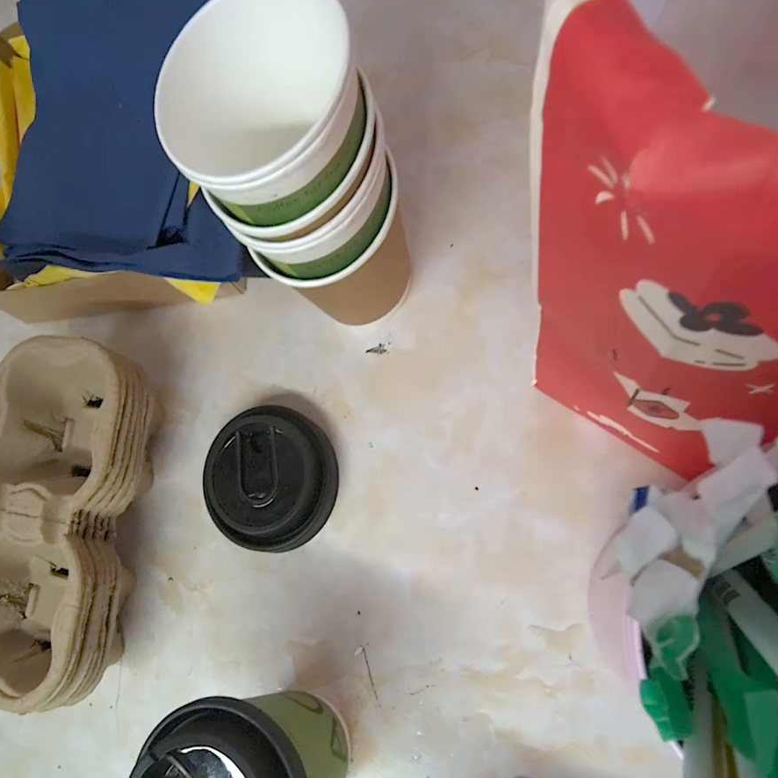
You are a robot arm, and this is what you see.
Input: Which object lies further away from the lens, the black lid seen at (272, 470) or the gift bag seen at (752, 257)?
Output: The black lid lies farther out.
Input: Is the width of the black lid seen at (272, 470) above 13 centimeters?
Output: No.
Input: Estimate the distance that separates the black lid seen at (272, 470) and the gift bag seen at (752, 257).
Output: 287 millimeters
